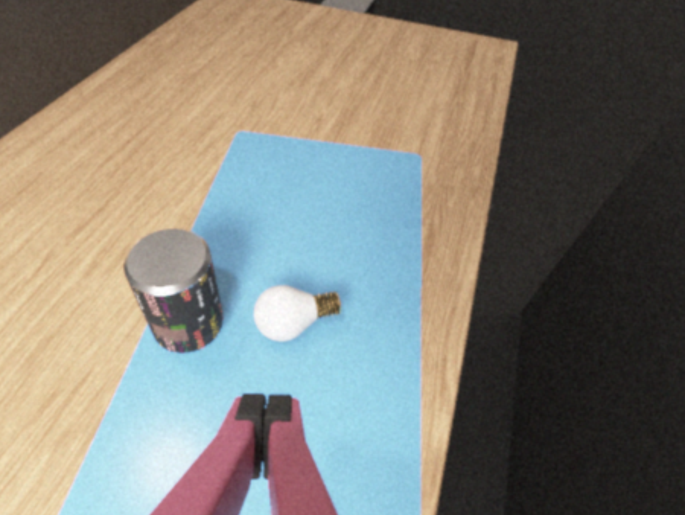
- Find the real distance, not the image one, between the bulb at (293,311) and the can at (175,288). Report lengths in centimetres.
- 11 centimeters
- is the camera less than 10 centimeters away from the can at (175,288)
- no
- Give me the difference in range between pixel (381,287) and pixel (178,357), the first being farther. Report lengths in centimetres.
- 8 centimeters
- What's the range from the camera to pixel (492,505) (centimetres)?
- 114 centimeters
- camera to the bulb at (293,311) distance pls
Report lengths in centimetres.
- 41 centimeters
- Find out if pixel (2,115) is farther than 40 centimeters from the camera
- yes
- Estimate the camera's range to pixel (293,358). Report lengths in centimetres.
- 43 centimeters
